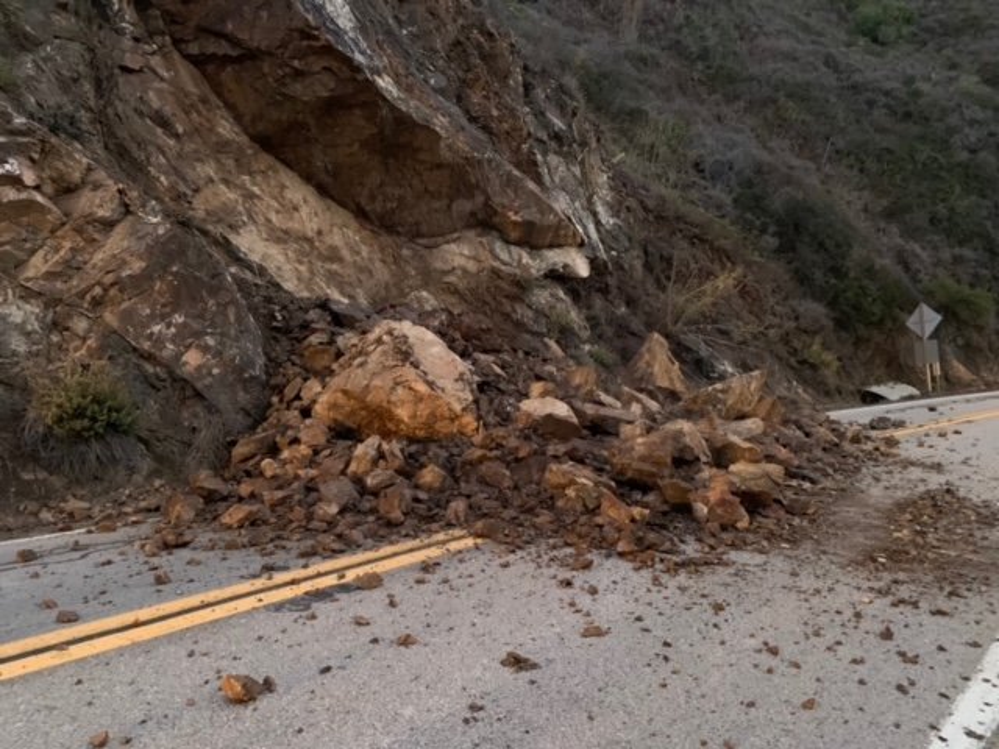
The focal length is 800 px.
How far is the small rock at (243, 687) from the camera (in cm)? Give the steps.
Opposite edges: (218, 689), (275, 689)
Actual span ≈ 21.8 cm
Span in the image = 275 - 218 = 57 px
Distance = focal length * actual span / span in the image = 800 * 21.8 / 57 = 306.0 cm
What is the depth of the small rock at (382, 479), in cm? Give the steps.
Opposite edges: (365, 488), (395, 471)
Actual span ≈ 26.0 cm
Span in the image = sqrt((395 - 365)^2 + (488 - 471)^2) = 34 px
Distance = focal length * actual span / span in the image = 800 * 26.0 / 34 = 611.8 cm
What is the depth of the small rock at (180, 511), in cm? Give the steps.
Opposite edges: (163, 508), (203, 508)
Actual span ≈ 28.6 cm
Span in the image = 203 - 163 = 40 px
Distance = focal length * actual span / span in the image = 800 * 28.6 / 40 = 572.0 cm
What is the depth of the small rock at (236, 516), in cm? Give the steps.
Opposite edges: (220, 524), (258, 505)
Actual span ≈ 29.7 cm
Span in the image = sqrt((258 - 220)^2 + (524 - 505)^2) = 42 px
Distance = focal length * actual span / span in the image = 800 * 29.7 / 42 = 565.7 cm
